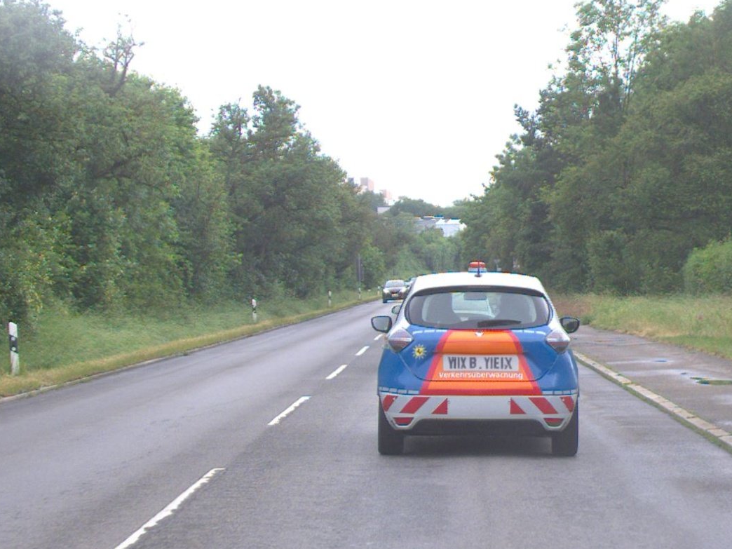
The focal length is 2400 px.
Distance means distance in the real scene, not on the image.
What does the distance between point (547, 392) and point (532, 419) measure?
301 mm

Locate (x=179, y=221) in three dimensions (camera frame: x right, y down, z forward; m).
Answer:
(-5.96, -1.67, 77.31)

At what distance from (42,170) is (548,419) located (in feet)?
95.5

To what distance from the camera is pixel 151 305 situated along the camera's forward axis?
75.7m

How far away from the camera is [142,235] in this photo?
75156 mm

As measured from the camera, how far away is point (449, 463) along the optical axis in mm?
19418

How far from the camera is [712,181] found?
79.6m

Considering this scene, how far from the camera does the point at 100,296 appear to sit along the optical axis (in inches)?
2606

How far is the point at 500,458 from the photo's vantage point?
19838 millimetres

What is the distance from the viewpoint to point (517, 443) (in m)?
19.5

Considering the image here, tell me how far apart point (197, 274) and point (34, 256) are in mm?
22184

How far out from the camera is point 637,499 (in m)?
16.6

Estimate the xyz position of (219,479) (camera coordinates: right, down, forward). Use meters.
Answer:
(-1.11, 1.54, 18.19)

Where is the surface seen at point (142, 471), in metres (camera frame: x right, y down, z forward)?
(-1.81, 1.58, 19.51)

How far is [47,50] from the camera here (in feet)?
146
